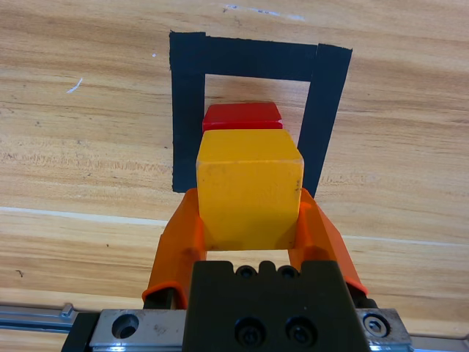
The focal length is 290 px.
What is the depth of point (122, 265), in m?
0.24
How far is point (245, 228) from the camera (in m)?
0.12
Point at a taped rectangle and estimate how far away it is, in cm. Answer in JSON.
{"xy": [187, 111], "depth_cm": 17.9}
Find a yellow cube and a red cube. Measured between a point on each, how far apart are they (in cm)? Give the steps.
Yellow cube: at (249, 188), depth ≈ 10.8 cm
Red cube: at (242, 116), depth ≈ 14.9 cm
Offset in the image plane ≈ 3.6 cm
Depth offset = 14.9 − 10.8 = 4.1 cm
Total distance = √(offset in the image plane² + depth offset²) = √(3.6² + 4.1²) = 5.5 cm
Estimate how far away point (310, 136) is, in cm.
18.5
